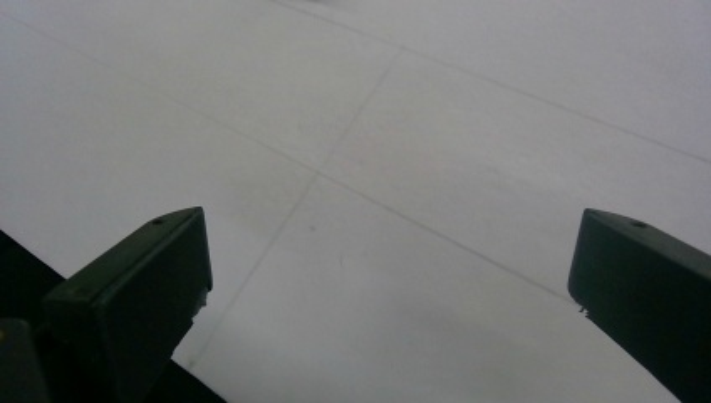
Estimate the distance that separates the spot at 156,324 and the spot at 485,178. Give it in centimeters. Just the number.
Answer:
15.7
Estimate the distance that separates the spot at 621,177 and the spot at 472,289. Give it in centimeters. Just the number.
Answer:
9.4
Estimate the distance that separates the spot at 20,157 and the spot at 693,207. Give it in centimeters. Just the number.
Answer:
35.7
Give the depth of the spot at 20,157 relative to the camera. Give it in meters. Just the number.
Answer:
0.211
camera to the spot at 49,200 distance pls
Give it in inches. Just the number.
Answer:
7.8
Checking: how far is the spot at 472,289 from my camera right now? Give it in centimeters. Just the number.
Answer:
16.3
